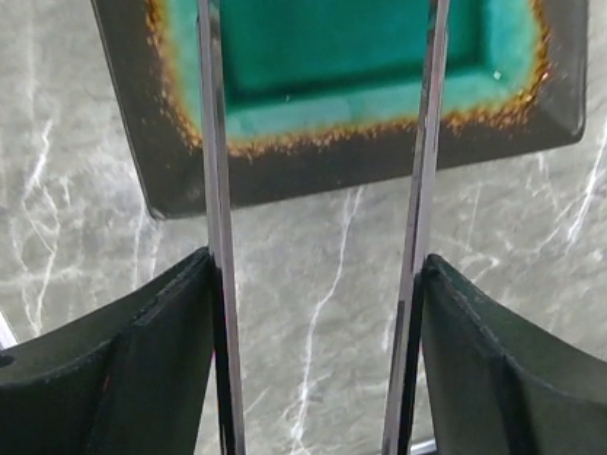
Would the spot at pixel [112, 35] be more than 50 centimetres from the camera in this shot?
[A] Yes
[B] No
Answer: [B]
camera to the spot at pixel [147, 301] distance pls
[A] 21.7 centimetres
[B] 10.7 centimetres
[C] 43.8 centimetres
Answer: [B]
Kindly provide the distance between the spot at pixel [460, 89] and the spot at pixel [548, 147].
[A] 10.1 centimetres
[B] 5.2 centimetres
[C] 2.7 centimetres
[D] 1.4 centimetres
Answer: [B]
The spot at pixel [293, 426] and the spot at pixel [341, 438]: distance?
[A] 3.3 centimetres
[B] 2.0 centimetres
[C] 1.3 centimetres
Answer: [A]
At what distance from the camera does the spot at pixel [548, 147] appear?
[A] 103.3 centimetres
[B] 13.4 centimetres
[C] 52.3 centimetres
[D] 26.5 centimetres
Answer: [D]
The spot at pixel [341, 438] or the spot at pixel [532, 367], farther from camera?
[A] the spot at pixel [532, 367]
[B] the spot at pixel [341, 438]
Answer: [B]
When you look at this photo, can you tell me which of the two, the spot at pixel [293, 426] or the spot at pixel [460, 89], is positioned farther away from the camera that took it?
[A] the spot at pixel [293, 426]
[B] the spot at pixel [460, 89]
Answer: [A]
